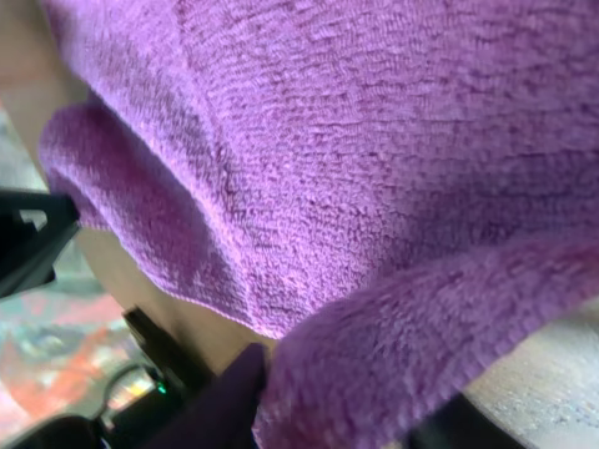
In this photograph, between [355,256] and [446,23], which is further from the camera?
[355,256]

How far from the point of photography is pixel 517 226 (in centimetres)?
7.5

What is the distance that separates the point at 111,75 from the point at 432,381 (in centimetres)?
19.5

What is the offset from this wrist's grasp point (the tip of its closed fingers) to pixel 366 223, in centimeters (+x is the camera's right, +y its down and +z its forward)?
(1.2, -3.5, 1.4)

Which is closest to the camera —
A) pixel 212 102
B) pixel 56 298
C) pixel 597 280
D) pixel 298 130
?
pixel 597 280

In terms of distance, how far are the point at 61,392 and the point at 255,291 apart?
1292 mm

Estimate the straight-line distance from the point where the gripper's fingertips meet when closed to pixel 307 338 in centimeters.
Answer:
1.6

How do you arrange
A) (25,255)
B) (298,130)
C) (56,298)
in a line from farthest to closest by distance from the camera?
(56,298) → (25,255) → (298,130)

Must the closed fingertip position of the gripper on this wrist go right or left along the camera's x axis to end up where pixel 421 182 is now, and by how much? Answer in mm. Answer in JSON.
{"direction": "right", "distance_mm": 21}

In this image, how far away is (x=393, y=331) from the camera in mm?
76

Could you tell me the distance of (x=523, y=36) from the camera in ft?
0.200

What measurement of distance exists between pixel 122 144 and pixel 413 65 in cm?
18.7

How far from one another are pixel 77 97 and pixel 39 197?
0.108m

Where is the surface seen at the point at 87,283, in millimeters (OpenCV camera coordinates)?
(-586, 165, 1165)

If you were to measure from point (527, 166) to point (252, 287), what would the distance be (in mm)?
131

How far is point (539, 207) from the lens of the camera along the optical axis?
0.231 feet

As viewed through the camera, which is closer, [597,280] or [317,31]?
[597,280]

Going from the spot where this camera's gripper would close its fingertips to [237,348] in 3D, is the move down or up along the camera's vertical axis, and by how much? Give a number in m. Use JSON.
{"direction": "down", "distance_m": 0.050}

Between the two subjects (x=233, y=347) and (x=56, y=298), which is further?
(x=56, y=298)

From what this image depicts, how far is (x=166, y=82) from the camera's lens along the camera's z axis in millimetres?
169

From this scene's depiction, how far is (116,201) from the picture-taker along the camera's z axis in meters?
0.213

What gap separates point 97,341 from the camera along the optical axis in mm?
1221

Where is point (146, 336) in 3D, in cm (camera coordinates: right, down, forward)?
(-18.3, 13.5, 50.1)

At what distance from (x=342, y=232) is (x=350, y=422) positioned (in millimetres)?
59

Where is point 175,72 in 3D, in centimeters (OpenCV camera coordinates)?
(-4.8, -5.9, 16.0)

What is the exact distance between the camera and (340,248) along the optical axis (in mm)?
123

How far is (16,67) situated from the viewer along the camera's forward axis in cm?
43.7
